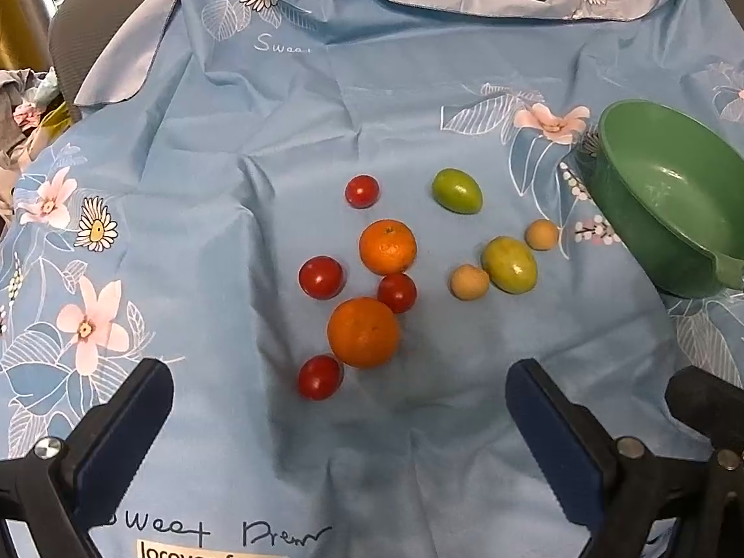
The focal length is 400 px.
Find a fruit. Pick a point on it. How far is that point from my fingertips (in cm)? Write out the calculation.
Where the fingertips would meet: at (343, 353), depth ≈ 13.1 cm
Fruit: at (362, 330), depth ≈ 23.9 cm
Forward = object depth − fingertip depth = 23.9 − 13.1 = 10.8 cm
Right of the fingertips ≈ 1.1 cm
Down from the fingertips ≈ 1.4 cm
Straight-line distance = √(forward² + right² + down²) = √(10.8² + 1.1² + 1.4²) = 10.9 cm
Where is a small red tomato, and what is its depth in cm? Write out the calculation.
Pixel: (319, 380)
Edge pixels: (298, 377), (342, 377)
Size in pixels = 342 − 298 = 44 px
Actual size ≈ 2.8 cm
Distance = focal length × actual size ÷ size in pixels = 400 × 2.8 ÷ 44 = 25.5 cm
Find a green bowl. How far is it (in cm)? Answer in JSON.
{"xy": [681, 248], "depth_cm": 20.4}
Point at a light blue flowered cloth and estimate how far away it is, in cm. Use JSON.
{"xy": [388, 518], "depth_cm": 17.9}
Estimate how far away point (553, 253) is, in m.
0.295
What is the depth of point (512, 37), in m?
0.525
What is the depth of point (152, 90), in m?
0.483
